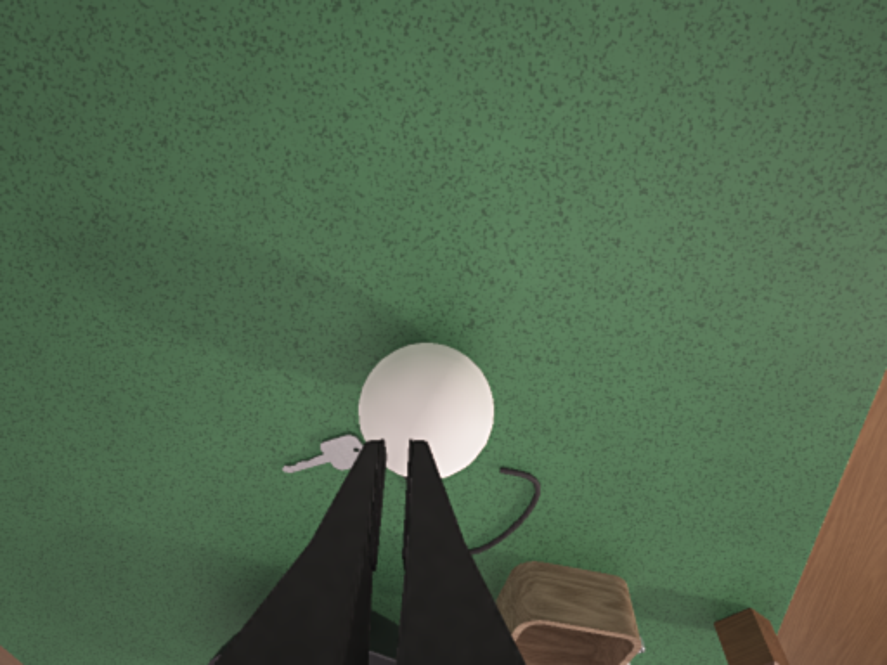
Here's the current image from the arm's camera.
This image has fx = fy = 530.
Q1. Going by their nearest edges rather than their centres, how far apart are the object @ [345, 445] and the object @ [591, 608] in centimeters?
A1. 14.8

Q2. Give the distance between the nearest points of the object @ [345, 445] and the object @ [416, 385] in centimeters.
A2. 4.2

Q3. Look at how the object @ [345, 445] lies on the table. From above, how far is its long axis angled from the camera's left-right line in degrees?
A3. 24

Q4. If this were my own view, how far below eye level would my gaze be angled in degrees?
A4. 56

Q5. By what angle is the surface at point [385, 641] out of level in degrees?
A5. 64

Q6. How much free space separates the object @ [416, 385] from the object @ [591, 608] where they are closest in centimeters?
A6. 15.5

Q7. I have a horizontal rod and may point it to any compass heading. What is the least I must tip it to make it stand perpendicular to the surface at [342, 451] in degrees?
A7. 90

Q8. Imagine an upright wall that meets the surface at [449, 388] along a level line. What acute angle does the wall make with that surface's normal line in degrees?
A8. 64

